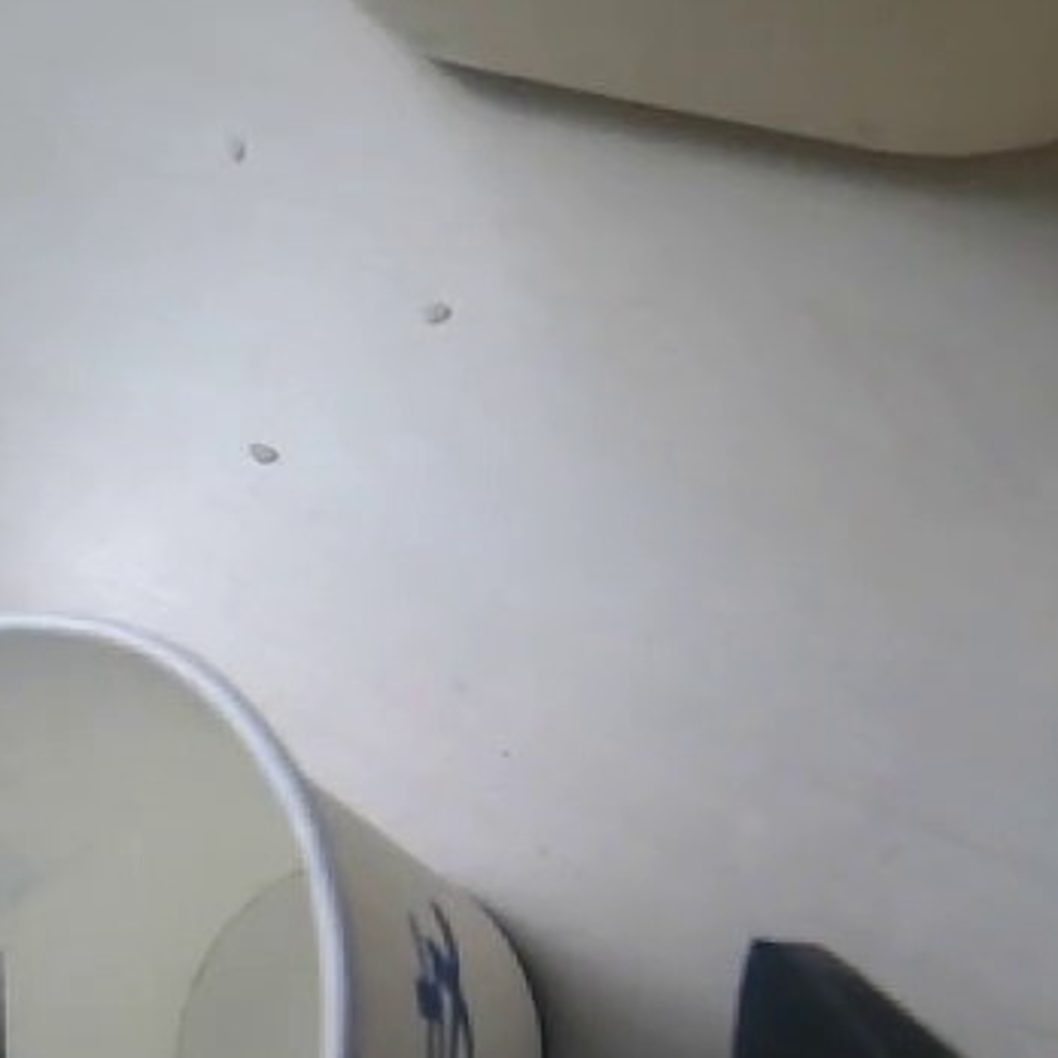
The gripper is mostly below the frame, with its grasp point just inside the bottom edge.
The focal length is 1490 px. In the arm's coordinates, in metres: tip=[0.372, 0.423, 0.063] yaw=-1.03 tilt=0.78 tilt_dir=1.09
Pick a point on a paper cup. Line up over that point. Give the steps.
Paper cup: at (68, 1001)
Spot straight below the gripper: (375, 1043)
Offset right in the picture ≈ -0.068 m
Offset up in the picture ≈ 0.007 m
Picture right, in the arm's axes = (cos(yaw), sin(yaw)) = (cos(-1.03), sin(-1.03)) = (0.515, -0.857)
Picture up, in the arm's axes = (-sin(yaw), cos(yaw)) = (0.857, 0.515)
Move = offset right · picture right + offset up · picture up = -0.068 · (0.515, -0.857) + 0.007 · (0.857, 0.515) = (-0.029, 0.062) m
New position = tip + move = (0.372, 0.423) + (-0.029, 0.062) = (0.343, 0.485) m
Distance to move = √((-0.029)² + 0.062²) = 0.068 m
Lined up before moving (within 0.02 m)? 0.068 ≥ 0.02, so no
